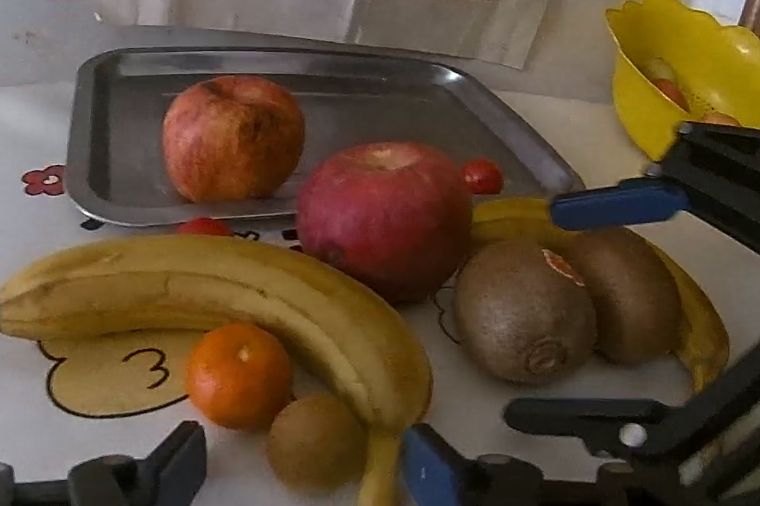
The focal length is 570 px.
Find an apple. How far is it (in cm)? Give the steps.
Location: (386, 211)
Edge pixels: (316, 168), (466, 256)
Span in the image = √((466 - 316)² + (256 - 168)²) = 174 px
Physical span ≈ 6.6 cm
Distance = focal length · physical span / span in the image = 570 · 6.6 / 174 = 21.6 cm
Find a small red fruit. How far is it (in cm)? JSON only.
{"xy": [483, 176], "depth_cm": 30.2}
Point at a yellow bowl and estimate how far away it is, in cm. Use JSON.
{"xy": [726, 73], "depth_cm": 43.4}
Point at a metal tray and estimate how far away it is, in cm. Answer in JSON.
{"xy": [352, 98], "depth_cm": 39.4}
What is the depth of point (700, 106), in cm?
46.7
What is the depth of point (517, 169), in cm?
35.7
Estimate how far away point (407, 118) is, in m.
0.383
